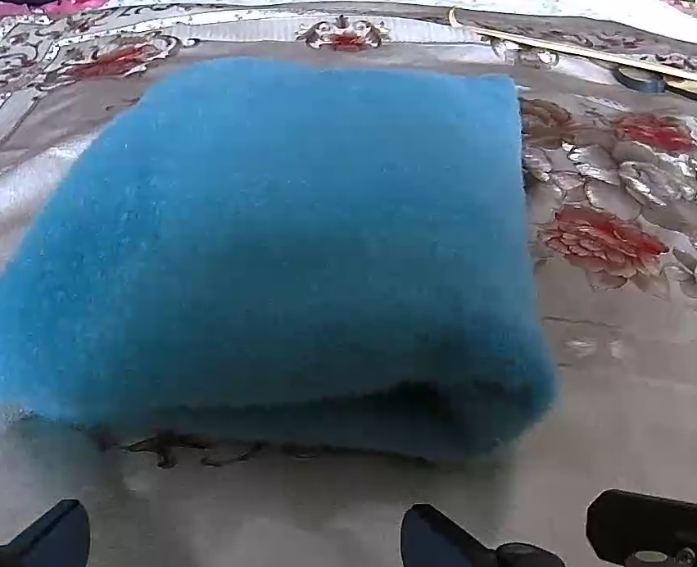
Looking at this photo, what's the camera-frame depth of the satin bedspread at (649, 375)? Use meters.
The depth is 0.255 meters.
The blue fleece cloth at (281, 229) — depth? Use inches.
Close to 8.5 inches.
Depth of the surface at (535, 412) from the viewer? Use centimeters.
It's about 18.6 centimeters away.
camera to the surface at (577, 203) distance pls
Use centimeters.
The camera is 37.8 centimeters from the surface at (577, 203).
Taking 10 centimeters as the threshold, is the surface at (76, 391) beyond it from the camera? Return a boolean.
true
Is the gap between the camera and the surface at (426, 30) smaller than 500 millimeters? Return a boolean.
false
